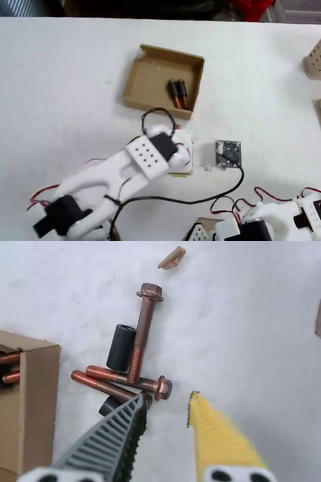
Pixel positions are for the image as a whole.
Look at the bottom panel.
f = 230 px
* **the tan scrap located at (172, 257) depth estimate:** 0.170 m
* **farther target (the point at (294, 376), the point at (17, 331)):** the point at (17, 331)
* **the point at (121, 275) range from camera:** 0.188 m
